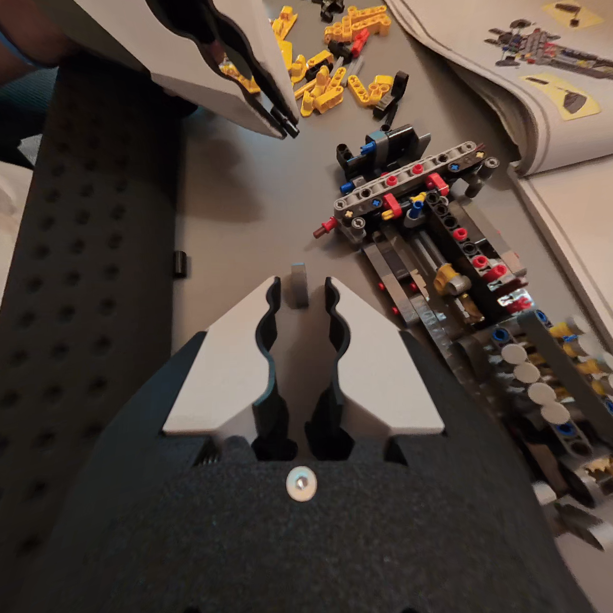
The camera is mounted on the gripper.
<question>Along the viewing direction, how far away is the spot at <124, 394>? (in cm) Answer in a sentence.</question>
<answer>The distance from the camera to the spot at <124, 394> is 13.1 cm.</answer>
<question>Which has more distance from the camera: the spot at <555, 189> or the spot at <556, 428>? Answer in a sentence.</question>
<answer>In terms of distance to the camera, between the spot at <556, 428> and the spot at <555, 189> the larger belongs to the spot at <555, 189>.</answer>
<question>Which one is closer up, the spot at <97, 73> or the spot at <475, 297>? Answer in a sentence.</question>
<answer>Comparing the spot at <97, 73> with the spot at <475, 297>, the nearer to the camera is the spot at <475, 297>.</answer>
